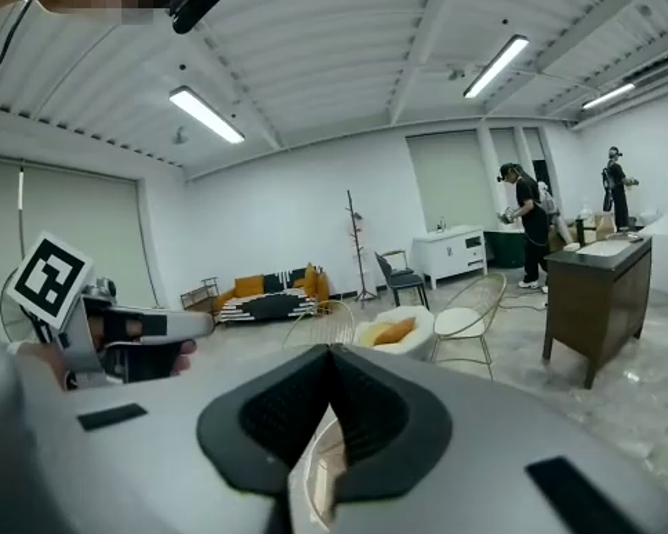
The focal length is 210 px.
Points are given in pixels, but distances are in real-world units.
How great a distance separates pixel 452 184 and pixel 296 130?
2816 mm

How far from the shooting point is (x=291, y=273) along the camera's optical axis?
11.454 ft

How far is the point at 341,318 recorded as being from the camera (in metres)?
2.82

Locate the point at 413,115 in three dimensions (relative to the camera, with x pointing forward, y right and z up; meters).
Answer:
(2.806, 1.334, 2.465)

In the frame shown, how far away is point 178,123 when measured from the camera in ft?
6.12

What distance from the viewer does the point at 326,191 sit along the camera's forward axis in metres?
3.29

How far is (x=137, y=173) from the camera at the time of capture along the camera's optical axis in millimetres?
2173

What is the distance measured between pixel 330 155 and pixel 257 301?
2.64 metres

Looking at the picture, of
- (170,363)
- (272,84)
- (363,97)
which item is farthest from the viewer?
(363,97)

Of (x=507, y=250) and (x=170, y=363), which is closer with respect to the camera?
(x=170, y=363)

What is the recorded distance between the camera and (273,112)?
225.8 cm

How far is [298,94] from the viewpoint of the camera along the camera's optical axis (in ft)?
6.58

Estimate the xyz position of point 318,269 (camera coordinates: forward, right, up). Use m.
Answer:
(3.493, -0.264, -0.048)

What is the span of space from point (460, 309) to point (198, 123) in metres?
3.45

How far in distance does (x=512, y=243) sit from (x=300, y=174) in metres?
3.62

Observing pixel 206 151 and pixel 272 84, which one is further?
pixel 206 151

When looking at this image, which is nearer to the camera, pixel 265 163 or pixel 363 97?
pixel 363 97

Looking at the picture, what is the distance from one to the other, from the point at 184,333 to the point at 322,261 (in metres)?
3.31

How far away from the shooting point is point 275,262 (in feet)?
11.50

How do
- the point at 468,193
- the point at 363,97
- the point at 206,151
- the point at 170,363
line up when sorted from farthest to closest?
the point at 468,193 > the point at 206,151 > the point at 363,97 > the point at 170,363

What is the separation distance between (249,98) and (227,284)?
3018mm

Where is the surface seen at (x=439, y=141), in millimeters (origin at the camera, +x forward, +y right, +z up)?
(3123, 1914, 2202)

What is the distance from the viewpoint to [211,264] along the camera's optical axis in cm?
352.1
